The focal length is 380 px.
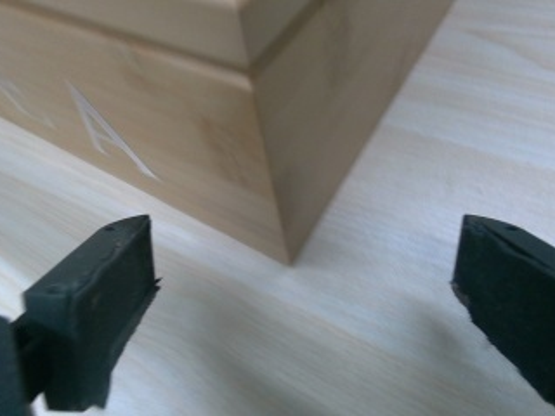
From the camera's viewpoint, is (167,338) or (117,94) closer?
(117,94)

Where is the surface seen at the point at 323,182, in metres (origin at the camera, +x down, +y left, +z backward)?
(-0.008, -0.014, -0.117)

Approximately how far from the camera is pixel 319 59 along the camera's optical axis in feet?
0.260

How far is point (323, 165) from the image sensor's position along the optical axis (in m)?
0.111

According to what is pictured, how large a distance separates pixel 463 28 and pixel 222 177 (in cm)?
15.0

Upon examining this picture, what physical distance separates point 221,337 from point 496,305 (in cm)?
7.4

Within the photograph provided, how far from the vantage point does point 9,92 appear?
0.455ft

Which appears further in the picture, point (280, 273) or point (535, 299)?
point (280, 273)

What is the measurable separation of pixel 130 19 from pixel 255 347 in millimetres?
89

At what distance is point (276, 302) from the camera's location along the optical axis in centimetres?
11.8

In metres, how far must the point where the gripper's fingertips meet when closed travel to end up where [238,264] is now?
0.027

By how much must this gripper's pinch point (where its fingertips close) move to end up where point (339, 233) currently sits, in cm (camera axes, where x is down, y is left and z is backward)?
(0.2, -1.4, -1.5)

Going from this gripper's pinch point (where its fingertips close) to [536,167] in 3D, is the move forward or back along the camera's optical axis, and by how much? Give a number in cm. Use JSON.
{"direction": "forward", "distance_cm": 2.0}

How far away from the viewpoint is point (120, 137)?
0.111m

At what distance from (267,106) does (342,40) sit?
0.032m

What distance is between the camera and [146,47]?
2.66 inches

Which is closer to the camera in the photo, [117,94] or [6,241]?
[117,94]

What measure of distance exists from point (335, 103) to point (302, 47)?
30 millimetres

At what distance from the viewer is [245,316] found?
0.381 ft

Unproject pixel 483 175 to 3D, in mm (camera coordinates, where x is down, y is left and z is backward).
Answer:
(-11, -72, -133)

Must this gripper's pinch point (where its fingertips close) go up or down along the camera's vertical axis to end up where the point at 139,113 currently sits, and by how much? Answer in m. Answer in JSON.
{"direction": "up", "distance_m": 0.029}

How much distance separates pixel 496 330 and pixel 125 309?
0.076 m

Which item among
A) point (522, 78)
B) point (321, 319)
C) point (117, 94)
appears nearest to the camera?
point (117, 94)

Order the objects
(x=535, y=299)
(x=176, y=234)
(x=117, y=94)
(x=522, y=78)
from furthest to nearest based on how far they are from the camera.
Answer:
(x=522, y=78) → (x=176, y=234) → (x=117, y=94) → (x=535, y=299)

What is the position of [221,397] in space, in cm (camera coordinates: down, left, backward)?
(5.3, 1.6, -10.5)

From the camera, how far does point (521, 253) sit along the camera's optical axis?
0.234 ft

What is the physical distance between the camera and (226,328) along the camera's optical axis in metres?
0.115
